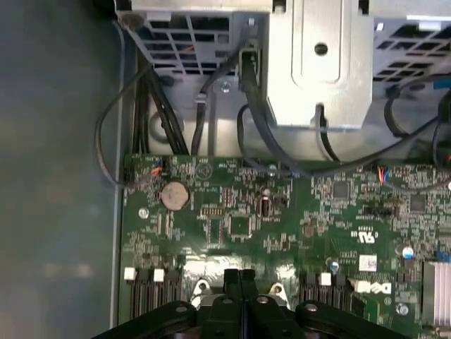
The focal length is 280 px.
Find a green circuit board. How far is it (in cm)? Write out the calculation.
Position in the image: (207, 215)
Opposite edges: (121, 237), (435, 253)
Apparent span = sqrt((435 - 121)^2 + (253 - 237)^2) = 314 px
Real span ≈ 23.4 cm
Depth = focal length * real span / apparent span = 280 * 23.4 / 314 = 20.9 cm
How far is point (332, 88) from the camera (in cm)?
12.7
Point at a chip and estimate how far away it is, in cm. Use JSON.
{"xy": [340, 191], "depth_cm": 20.7}
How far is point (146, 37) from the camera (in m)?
0.16
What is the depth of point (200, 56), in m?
0.18
